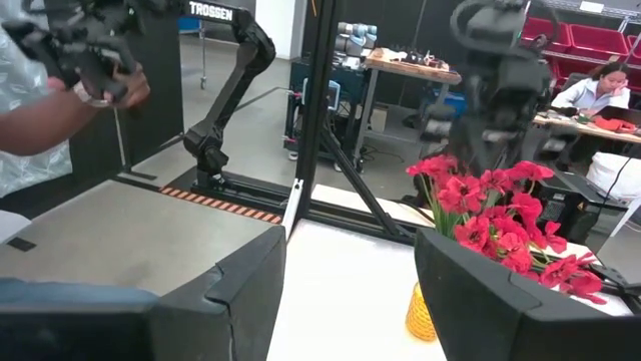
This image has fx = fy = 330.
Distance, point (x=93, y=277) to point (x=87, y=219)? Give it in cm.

Roughly 52.4 cm in a straight line.

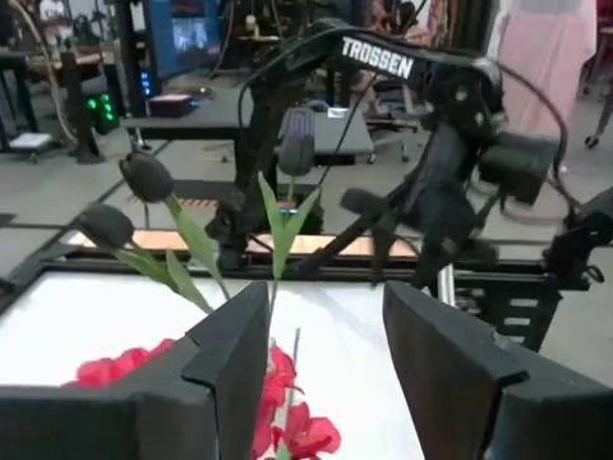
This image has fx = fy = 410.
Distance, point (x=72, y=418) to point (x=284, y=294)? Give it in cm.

Roughly 70.0 cm in a straight line.

